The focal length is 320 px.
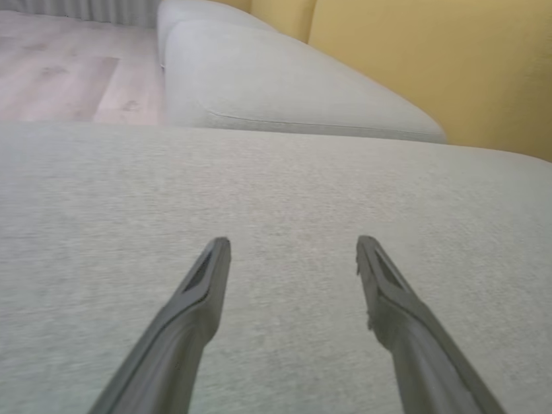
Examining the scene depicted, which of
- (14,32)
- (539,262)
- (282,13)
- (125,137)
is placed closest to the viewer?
(539,262)

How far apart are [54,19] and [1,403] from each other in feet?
11.645

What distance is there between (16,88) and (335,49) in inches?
50.91

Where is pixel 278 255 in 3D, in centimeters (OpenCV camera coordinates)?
(0.1, 2.8, 18.6)

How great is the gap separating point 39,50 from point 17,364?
92.55 inches

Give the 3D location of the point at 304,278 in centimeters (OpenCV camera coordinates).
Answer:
(1.5, 3.9, 17.4)

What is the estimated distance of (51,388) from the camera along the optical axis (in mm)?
114

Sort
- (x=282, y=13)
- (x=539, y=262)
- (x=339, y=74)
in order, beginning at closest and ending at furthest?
(x=539, y=262)
(x=339, y=74)
(x=282, y=13)

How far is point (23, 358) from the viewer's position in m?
0.121

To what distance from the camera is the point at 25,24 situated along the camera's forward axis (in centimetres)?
239.5

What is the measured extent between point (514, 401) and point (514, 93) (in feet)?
2.221

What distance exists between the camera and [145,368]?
62 mm

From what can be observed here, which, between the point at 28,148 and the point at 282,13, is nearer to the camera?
the point at 28,148

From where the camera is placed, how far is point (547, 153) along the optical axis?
26.78 inches

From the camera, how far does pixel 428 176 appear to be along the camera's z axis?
320 mm

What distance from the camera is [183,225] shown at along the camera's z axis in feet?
0.641

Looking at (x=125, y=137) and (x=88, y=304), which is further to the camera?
(x=125, y=137)

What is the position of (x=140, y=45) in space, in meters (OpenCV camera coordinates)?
(-0.977, -1.173, 2.415)

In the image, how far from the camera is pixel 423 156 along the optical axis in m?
0.379

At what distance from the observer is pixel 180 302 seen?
0.078m

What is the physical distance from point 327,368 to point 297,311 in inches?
1.20

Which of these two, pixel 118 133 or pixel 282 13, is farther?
pixel 282 13

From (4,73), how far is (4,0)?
202.1 cm
